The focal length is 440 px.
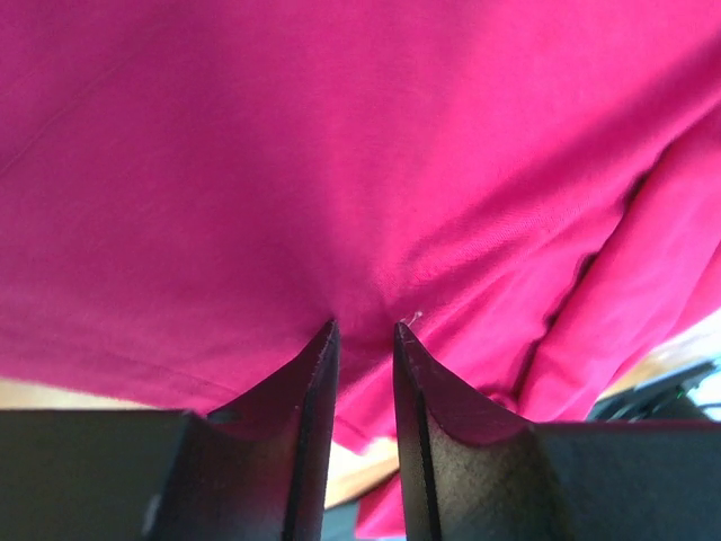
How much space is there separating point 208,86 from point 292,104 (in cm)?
1.8

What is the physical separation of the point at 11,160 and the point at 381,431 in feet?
0.581

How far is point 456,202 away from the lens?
143mm

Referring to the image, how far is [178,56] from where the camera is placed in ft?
0.279

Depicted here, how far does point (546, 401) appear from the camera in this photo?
0.252m

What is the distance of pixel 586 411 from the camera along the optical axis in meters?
0.283

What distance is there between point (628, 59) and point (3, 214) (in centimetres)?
16.7

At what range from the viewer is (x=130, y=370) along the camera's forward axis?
132 millimetres

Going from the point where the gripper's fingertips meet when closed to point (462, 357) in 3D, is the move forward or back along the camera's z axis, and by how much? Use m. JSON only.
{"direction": "forward", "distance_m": 0.055}

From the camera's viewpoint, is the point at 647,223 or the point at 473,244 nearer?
the point at 473,244

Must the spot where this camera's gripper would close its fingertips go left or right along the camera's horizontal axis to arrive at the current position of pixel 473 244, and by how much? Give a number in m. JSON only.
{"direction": "right", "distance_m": 0.038}

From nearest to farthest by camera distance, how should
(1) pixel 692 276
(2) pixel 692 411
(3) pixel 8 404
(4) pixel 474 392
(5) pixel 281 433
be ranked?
(5) pixel 281 433 → (4) pixel 474 392 → (3) pixel 8 404 → (1) pixel 692 276 → (2) pixel 692 411

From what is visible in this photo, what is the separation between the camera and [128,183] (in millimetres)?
97

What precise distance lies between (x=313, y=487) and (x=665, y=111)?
16.1 centimetres

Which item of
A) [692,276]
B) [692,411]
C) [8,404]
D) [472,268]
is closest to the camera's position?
[8,404]

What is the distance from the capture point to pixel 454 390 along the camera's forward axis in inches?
3.55

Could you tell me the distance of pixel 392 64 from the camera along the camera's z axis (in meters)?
0.103

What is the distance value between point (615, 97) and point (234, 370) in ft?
0.502

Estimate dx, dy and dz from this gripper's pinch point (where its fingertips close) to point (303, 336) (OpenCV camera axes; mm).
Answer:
(-21, 1, 1)

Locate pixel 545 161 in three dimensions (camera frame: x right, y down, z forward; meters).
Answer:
(0.060, -0.038, 0.149)

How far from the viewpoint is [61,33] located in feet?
0.244

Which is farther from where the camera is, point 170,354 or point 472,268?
point 472,268

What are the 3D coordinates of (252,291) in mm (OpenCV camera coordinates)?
(-35, 5, 132)

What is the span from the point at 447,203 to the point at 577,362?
149mm

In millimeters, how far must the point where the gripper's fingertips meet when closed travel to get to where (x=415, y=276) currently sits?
27

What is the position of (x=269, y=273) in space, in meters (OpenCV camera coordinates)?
(-0.029, 0.000, 0.130)

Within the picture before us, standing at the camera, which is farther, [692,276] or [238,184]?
[692,276]
